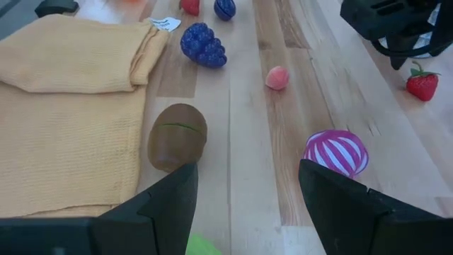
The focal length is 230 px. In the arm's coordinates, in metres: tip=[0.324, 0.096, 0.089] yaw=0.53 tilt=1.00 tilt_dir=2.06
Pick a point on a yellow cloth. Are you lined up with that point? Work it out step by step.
Yellow cloth: pixel (69, 132)
Spot straight below the gripper: (230, 226)
Error right in the image ≈ -0.163 m
Error up in the image ≈ 0.084 m
Image right, in the arm's axes = (cos(yaw), sin(yaw)) = (cos(0.53), sin(0.53)) = (0.863, 0.506)
Image up, in the arm's axes = (-sin(yaw), cos(yaw)) = (-0.506, 0.863)
Move = error right * image right + error up * image up = -0.163 * (0.863, 0.506) + 0.084 * (-0.506, 0.863) = (-0.183, -0.010) m
Target = tip + move = (0.324, 0.096) + (-0.183, -0.010) = (0.141, 0.086) m
Distance to move = sqrt((-0.183)^2 + (-0.010)^2) = 0.183 m
Lined up (within 0.02 m)? 0.183 >= 0.02, so no
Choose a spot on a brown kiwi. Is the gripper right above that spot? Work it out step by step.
Brown kiwi: pixel (177, 142)
Spot straight below the gripper: (230, 226)
Error right in the image ≈ -0.047 m
Error up in the image ≈ 0.056 m
Image right, in the arm's axes = (cos(yaw), sin(yaw)) = (cos(0.53), sin(0.53)) = (0.863, 0.506)
Image up, in the arm's axes = (-sin(yaw), cos(yaw)) = (-0.506, 0.863)
Move = error right * image right + error up * image up = -0.047 * (0.863, 0.506) + 0.056 * (-0.506, 0.863) = (-0.069, 0.025) m
Target = tip + move = (0.324, 0.096) + (-0.069, 0.025) = (0.255, 0.121) m
Distance to move = sqrt((-0.069)^2 + 0.025^2) = 0.073 m
Lined up (within 0.02 m)? 0.073 >= 0.02, so no
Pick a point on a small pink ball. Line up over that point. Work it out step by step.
Small pink ball: pixel (277, 78)
Spot straight below the gripper: (230, 226)
Error right in the image ≈ 0.057 m
Error up in the image ≈ 0.168 m
Image right, in the arm's axes = (cos(yaw), sin(yaw)) = (cos(0.53), sin(0.53)) = (0.863, 0.506)
Image up, in the arm's axes = (-sin(yaw), cos(yaw)) = (-0.506, 0.863)
Move = error right * image right + error up * image up = 0.057 * (0.863, 0.506) + 0.168 * (-0.506, 0.863) = (-0.036, 0.174) m
Target = tip + move = (0.324, 0.096) + (-0.036, 0.174) = (0.288, 0.270) m
Distance to move = sqrt((-0.036)^2 + 0.174^2) = 0.178 m
Already lined up (within 0.02 m)? 0.178 >= 0.02, so no
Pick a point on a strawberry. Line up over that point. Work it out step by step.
Strawberry: pixel (423, 80)
Spot straight below the gripper: (230, 226)
Error right in the image ≈ 0.243 m
Error up in the image ≈ 0.173 m
Image right, in the arm's axes = (cos(yaw), sin(yaw)) = (cos(0.53), sin(0.53)) = (0.863, 0.506)
Image up, in the arm's axes = (-sin(yaw), cos(yaw)) = (-0.506, 0.863)
Move = error right * image right + error up * image up = 0.243 * (0.863, 0.506) + 0.173 * (-0.506, 0.863) = (0.122, 0.272) m
Target = tip + move = (0.324, 0.096) + (0.122, 0.272) = (0.446, 0.368) m
Distance to move = sqrt(0.122^2 + 0.272^2) = 0.298 m
Already lined up (within 0.02 m)? 0.298 >= 0.02, so no
